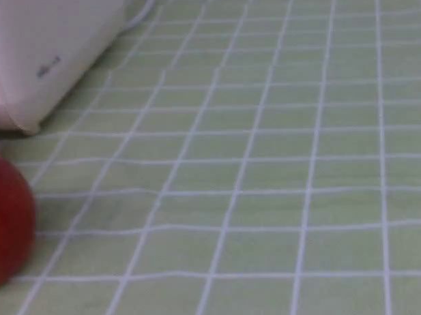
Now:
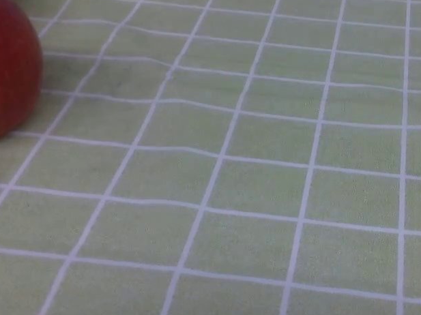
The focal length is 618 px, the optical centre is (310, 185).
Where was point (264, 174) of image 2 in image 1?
[252, 289]
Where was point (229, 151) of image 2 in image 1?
[218, 269]
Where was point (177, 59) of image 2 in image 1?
[165, 186]
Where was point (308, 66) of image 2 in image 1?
[289, 176]
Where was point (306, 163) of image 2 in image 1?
[292, 271]
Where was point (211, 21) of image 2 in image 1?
[195, 145]
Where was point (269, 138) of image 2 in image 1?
[255, 252]
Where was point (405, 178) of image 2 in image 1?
[389, 274]
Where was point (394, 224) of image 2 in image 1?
out of view
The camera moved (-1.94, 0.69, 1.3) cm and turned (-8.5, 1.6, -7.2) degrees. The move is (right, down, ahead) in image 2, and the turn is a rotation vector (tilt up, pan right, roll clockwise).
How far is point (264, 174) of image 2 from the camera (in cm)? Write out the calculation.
Same point in image 1: (252, 289)
Lens distortion: small
Corrected for the turn = (252, 289) rotated by (8.5, -1.6, 7.2) degrees = (229, 188)
Shift in x = 229 - 264 = -35 px
Pixels from centre = 229 - 310 = -81 px
Depth = (focal length * move right - pixels from centre * move ahead) / shift = (618 * (-1.94) - (-81) * 1.3) / (-35) = (-1198.92 - (-105.3)) / (-35) = -1093.62 / (-35) = 31.2 cm
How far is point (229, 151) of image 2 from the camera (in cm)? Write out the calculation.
Same point in image 1: (218, 269)
Lens distortion: small
Corrected for the turn = (218, 269) rotated by (8.5, -1.6, 7.2) degrees = (197, 164)
Shift in x = 197 - 229 = -32 px
Pixels from centre = 197 - 310 = -113 px
Depth = (focal length * move right - pixels from centre * move ahead) / shift = (618 * (-1.94) - (-113) * 1.3) / (-32) = (-1198.92 - (-146.9)) / (-32) = -1052.02 / (-32) = 32.9 cm
